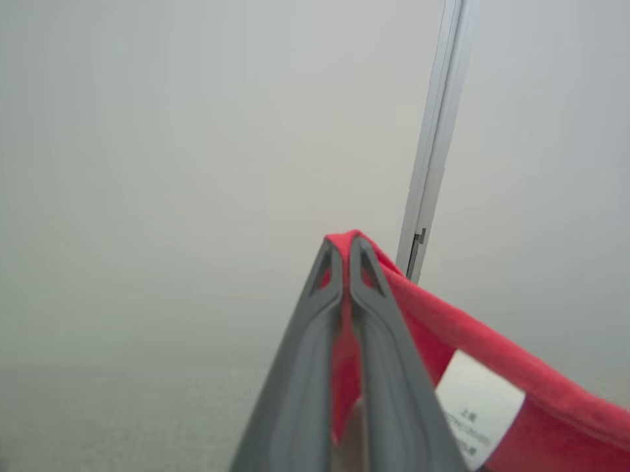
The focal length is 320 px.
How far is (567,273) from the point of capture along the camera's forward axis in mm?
544

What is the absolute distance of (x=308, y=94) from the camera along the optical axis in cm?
42.0

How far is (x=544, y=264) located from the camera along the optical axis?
53.6cm

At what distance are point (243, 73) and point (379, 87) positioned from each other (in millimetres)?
178

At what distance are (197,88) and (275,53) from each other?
10.7 centimetres

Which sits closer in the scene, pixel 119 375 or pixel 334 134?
pixel 119 375

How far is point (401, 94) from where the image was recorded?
16.85 inches

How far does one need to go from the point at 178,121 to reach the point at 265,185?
132 millimetres

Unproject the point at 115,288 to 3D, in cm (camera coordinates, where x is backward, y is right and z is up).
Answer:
(-50.3, -29.1, -7.6)

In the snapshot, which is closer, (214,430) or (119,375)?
(214,430)

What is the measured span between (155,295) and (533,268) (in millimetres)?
632

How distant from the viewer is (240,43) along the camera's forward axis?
398mm

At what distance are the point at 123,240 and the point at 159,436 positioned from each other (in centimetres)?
28.4

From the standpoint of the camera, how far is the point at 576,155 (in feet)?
1.532

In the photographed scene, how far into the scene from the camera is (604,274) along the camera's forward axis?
0.555m

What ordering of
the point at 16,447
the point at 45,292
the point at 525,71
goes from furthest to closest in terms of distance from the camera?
1. the point at 45,292
2. the point at 525,71
3. the point at 16,447

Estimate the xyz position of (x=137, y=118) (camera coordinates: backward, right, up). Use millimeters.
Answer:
(-418, -220, 148)

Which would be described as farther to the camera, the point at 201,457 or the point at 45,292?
the point at 45,292

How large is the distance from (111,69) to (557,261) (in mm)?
740

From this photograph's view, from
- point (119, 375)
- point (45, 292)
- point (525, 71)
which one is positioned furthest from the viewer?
point (45, 292)

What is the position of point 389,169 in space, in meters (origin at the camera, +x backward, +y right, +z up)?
(-0.463, 0.111, 0.099)

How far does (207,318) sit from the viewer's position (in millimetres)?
537

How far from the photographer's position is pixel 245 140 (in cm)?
43.5
